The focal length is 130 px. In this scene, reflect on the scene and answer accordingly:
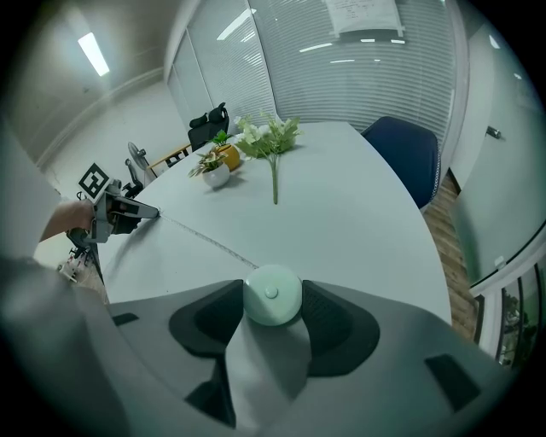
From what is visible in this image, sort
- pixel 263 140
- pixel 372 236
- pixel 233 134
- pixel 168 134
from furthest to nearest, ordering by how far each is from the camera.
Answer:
1. pixel 168 134
2. pixel 233 134
3. pixel 263 140
4. pixel 372 236

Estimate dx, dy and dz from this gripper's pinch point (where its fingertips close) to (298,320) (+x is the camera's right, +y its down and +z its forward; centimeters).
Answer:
(3.0, 3.5, -1.4)

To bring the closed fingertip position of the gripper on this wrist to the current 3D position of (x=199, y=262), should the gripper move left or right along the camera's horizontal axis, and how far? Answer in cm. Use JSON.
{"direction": "left", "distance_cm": 8.6}

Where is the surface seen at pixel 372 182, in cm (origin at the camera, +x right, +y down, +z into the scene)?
(17.4, -6.2, 18.4)

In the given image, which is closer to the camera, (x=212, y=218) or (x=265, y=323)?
(x=265, y=323)

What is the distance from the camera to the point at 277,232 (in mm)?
158

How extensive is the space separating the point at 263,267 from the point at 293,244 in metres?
0.043

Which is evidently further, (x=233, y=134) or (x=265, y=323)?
(x=233, y=134)

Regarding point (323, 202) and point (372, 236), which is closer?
point (372, 236)

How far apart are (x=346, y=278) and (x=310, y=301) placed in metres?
0.041

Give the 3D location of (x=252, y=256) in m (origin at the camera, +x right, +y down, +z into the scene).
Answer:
(-0.021, 0.044, 0.143)

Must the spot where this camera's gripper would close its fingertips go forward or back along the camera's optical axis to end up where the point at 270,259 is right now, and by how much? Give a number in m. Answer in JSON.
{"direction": "forward", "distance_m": 0.029}

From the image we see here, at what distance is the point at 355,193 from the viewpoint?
17.5cm

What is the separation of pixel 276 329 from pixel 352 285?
0.077 meters

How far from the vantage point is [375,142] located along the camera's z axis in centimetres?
40.5

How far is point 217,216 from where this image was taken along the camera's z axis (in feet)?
0.679

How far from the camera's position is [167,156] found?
1514 millimetres

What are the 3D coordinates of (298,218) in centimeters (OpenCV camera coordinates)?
(3.6, 0.0, 16.7)

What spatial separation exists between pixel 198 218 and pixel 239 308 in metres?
0.177

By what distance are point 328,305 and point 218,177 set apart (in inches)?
10.76

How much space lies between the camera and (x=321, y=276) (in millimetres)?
111

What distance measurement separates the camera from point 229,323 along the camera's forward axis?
0.084m

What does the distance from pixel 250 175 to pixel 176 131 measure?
13.465ft

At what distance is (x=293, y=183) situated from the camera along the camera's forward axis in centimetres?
22.5

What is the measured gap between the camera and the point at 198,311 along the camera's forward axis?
0.057m

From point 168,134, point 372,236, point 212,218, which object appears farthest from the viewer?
point 168,134

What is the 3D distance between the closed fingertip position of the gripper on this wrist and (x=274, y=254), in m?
0.036
